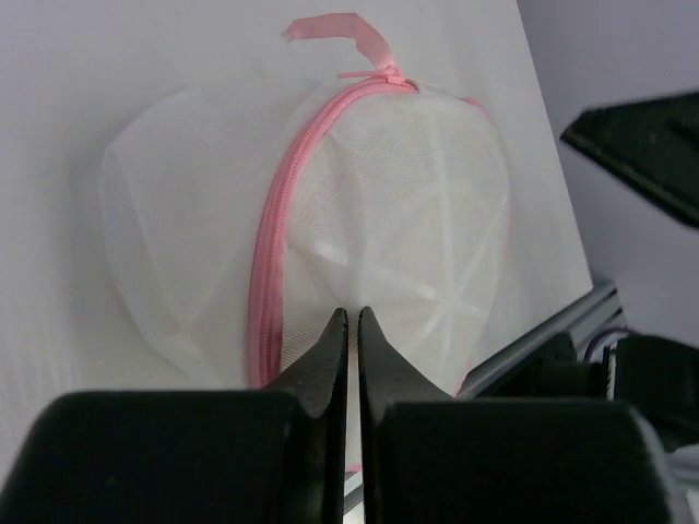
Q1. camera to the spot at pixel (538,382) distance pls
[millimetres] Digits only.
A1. 410

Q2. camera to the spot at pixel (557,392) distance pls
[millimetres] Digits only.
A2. 391

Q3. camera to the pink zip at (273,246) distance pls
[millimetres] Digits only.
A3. 130

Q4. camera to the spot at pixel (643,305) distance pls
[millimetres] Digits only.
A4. 621

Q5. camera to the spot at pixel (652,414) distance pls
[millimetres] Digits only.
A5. 313

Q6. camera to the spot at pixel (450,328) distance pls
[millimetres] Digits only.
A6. 167

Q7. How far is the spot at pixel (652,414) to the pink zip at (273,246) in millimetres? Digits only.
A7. 327

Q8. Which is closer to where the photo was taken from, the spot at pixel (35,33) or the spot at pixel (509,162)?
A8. spot at pixel (35,33)

